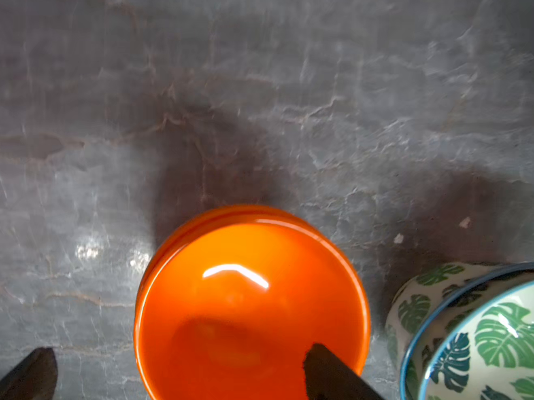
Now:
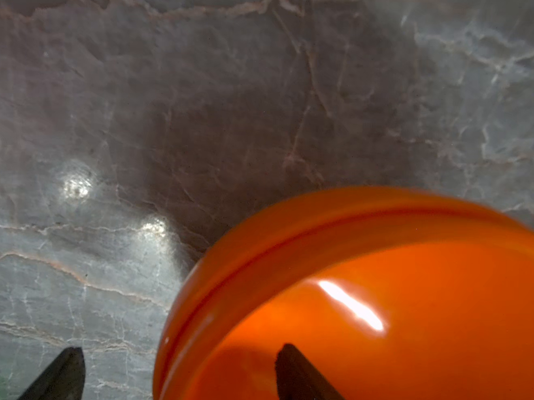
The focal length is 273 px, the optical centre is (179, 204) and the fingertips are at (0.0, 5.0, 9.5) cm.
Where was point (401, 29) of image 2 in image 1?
[239, 117]
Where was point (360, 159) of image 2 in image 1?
[245, 187]
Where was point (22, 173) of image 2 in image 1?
[51, 242]
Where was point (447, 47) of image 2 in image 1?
[268, 119]
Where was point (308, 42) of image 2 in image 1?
[192, 136]
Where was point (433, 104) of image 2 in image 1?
[274, 147]
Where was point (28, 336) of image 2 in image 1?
[69, 352]
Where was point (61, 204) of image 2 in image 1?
[77, 255]
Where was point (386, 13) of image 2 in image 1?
[228, 112]
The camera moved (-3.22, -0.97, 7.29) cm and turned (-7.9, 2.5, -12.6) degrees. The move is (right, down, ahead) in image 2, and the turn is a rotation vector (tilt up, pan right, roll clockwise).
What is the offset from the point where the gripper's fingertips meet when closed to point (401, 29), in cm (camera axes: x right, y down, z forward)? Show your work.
Match in image 1: (239, 117)
Lens distortion: small
With the camera's turn undone = (239, 117) rotated by (7.9, -2.5, 12.6) degrees = (252, 90)
Disparity in x = 252 − 401 = -149 px
Pixels from centre = 252 − 179 = 73 px
Depth = (focal length × move right − pixels from centre × move ahead) ÷ disparity = (273 × (-3.22) − 73 × 7.29) ÷ (-149) = (-879.06 − 532.17) ÷ (-149) = -1411.23 ÷ (-149) = 9.5 cm
Right of the camera ≈ 7.7 cm
Down from the camera ≈ -5.7 cm
From the fingertips = (right, down, depth) − fingertips = (7.7, -5.7, 9.5) − (0.0, 5.0, 9.5) = (7.7, -10.7, 0.0) cm
Between the fingers? no
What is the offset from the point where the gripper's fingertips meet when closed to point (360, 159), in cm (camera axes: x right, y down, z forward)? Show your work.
Match in image 1: (245, 187)
Lens distortion: small
With the camera's turn undone = (245, 187) rotated by (7.9, -2.5, 12.6) degrees = (240, 163)
Disparity in x = 240 − 360 = -120 px
Pixels from centre = 240 − 179 = 61 px
Depth = (focal length × move right − pixels from centre × move ahead) ÷ disparity = (273 × (-3.22) − 61 × 7.29) ÷ (-120) = (-879.06 − 444.69) ÷ (-120) = -1323.75 ÷ (-120) = 11.0 cm
Right of the camera = (x − centre x) × depth ÷ focal length = (360 − 179) × 11.0 ÷ 273 = 7.3 cm
Down from the camera = (y − centre y) × depth ÷ focal length = (159 − 204) × 11.0 ÷ 273 = -1.8 cm
From the fingertips = (right, down, depth) − fingertips = (7.3, -1.8, 11.0) − (0.0, 5.0, 9.5) = (7.3, -6.8, 1.5) cm
Between the fingers? no
